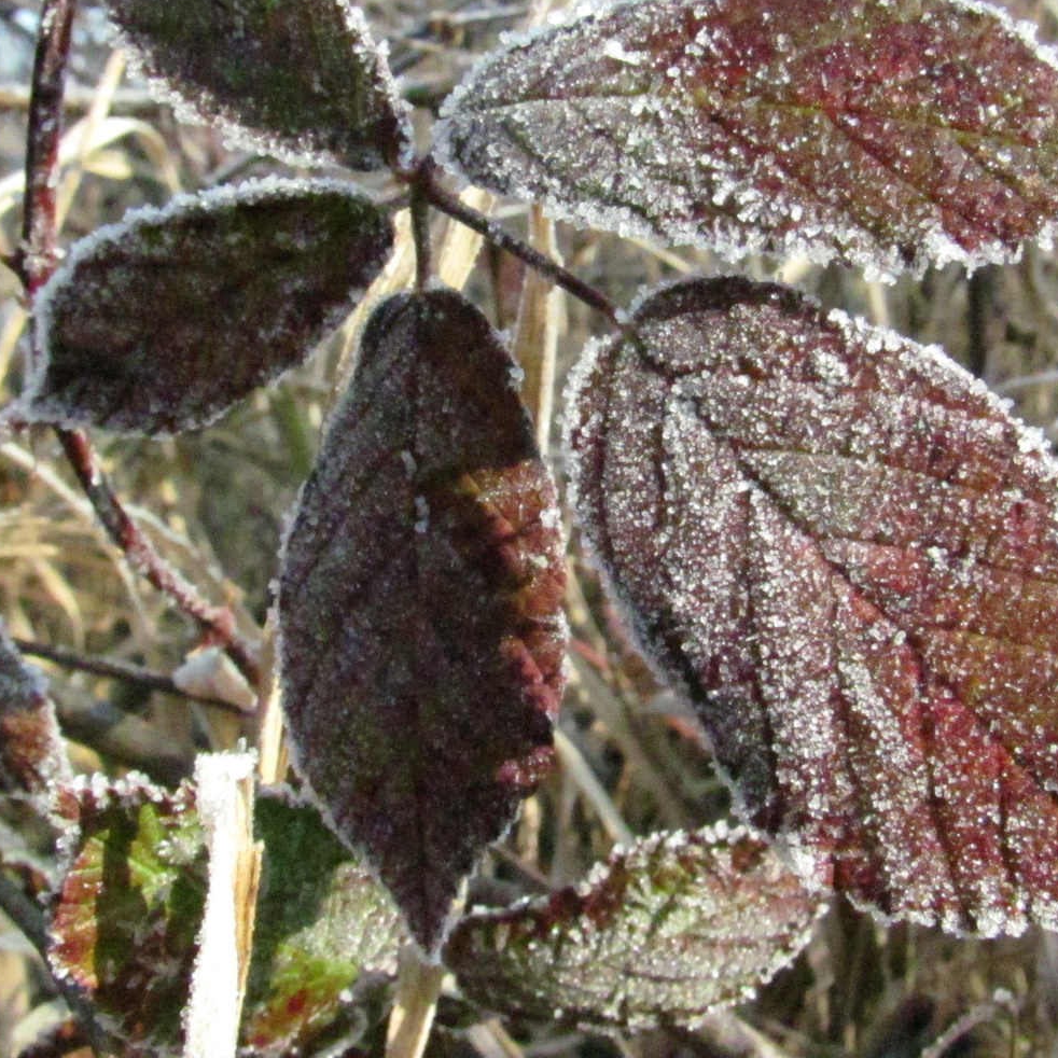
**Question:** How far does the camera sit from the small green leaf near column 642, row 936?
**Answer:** 18.2 cm

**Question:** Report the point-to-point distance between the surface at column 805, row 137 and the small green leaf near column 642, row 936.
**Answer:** 7.6 cm

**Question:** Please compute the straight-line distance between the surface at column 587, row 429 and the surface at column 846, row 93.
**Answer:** 2.8 cm

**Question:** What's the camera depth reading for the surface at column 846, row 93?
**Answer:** 14.0 cm

